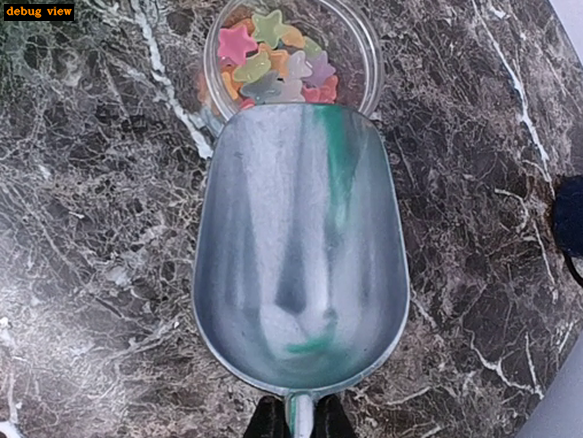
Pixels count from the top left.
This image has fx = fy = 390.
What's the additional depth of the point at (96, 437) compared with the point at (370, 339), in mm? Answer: 101
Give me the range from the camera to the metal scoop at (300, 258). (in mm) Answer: 108
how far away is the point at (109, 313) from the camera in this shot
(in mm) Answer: 199
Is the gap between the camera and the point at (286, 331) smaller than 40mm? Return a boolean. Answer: false
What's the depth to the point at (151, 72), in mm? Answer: 196
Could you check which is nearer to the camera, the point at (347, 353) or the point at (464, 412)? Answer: point at (347, 353)
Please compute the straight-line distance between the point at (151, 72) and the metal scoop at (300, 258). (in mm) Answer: 149
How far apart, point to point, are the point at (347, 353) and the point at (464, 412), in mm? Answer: 295
